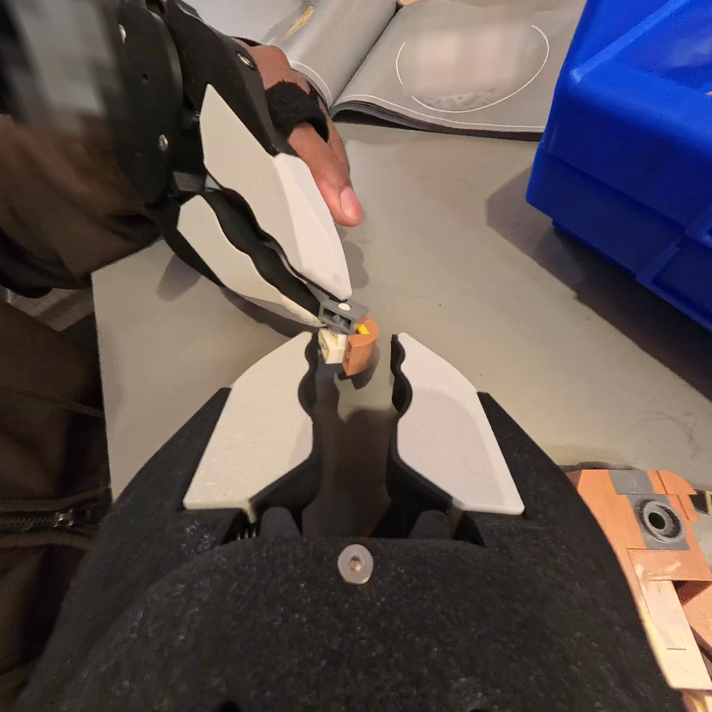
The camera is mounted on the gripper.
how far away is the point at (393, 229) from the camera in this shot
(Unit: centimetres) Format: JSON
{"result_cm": 19.8}
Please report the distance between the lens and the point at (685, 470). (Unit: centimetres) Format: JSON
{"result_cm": 11.8}
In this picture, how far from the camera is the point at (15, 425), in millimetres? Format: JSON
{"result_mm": 165}
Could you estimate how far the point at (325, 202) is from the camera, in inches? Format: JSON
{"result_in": 4.6}
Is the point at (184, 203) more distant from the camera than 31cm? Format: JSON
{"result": false}
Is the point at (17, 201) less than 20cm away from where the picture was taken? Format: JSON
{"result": false}
